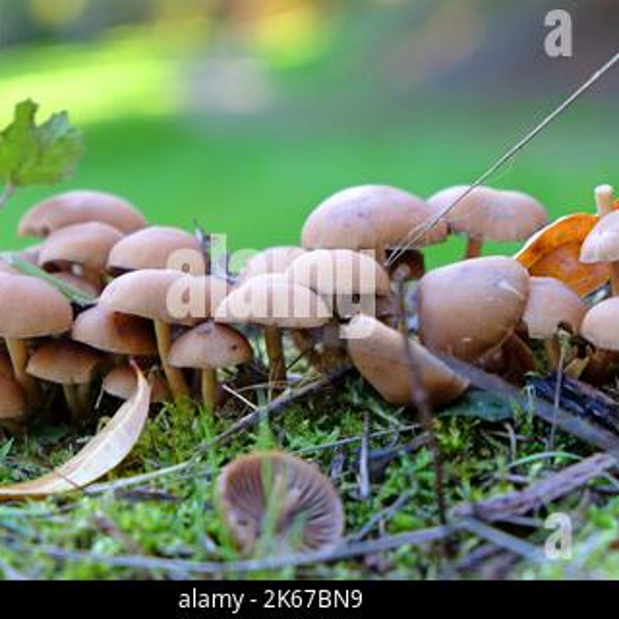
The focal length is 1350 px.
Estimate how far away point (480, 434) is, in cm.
33.8
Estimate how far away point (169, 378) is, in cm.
37.3
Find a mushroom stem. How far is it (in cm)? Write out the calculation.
Pixel: (167, 368)
Endpoints: (157, 322), (180, 397)
Span in the image = sqrt((180 - 157)^2 + (397 - 322)^2) = 78 px
Actual span ≈ 2.2 cm
Depth = focal length * actual span / span in the image = 1350 * 2.2 / 78 = 38.1 cm
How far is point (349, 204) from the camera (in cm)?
36.2
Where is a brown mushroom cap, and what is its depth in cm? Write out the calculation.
Pixel: (370, 221)
Endpoints: (304, 225), (443, 223)
Span in the image = sqrt((443 - 304)^2 + (225 - 223)^2) = 139 px
Actual span ≈ 3.7 cm
Depth = focal length * actual span / span in the image = 1350 * 3.7 / 139 = 35.9 cm
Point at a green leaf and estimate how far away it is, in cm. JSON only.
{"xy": [33, 149], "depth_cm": 43.5}
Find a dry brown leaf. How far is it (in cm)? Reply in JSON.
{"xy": [89, 453], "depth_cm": 34.4}
